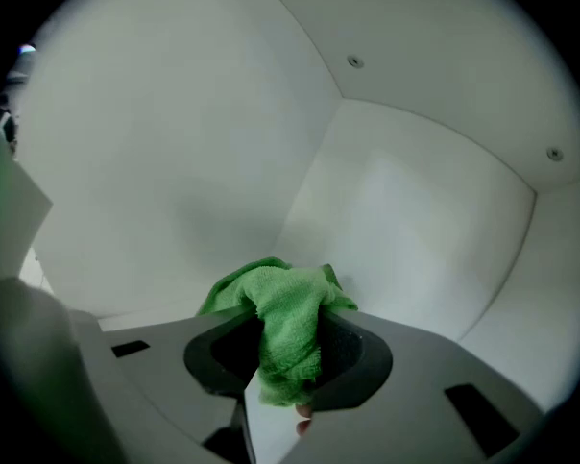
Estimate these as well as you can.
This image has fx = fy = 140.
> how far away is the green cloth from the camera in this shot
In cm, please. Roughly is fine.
around 7 cm
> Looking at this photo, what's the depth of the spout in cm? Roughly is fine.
not in view
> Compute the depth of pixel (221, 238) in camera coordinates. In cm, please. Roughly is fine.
around 14 cm
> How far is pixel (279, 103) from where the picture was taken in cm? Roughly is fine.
around 10 cm
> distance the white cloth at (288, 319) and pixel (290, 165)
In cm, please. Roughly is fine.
no white cloth visible
